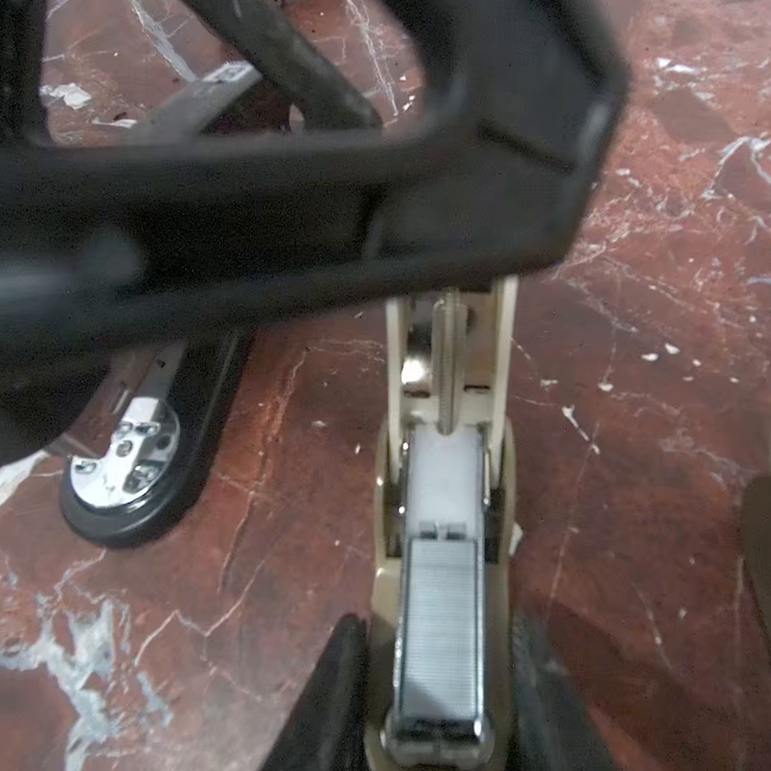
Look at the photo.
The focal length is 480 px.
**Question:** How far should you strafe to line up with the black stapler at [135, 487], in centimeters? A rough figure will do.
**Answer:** To line the gripper up with the black stapler at [135, 487], it needs to move 7 cm left.

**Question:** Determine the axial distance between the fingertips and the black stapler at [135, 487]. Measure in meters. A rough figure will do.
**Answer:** Ignoring sideways offset, the black stapler at [135, 487] is ahead of the fingertips along the gripper's pointing direction by 0.03 m.

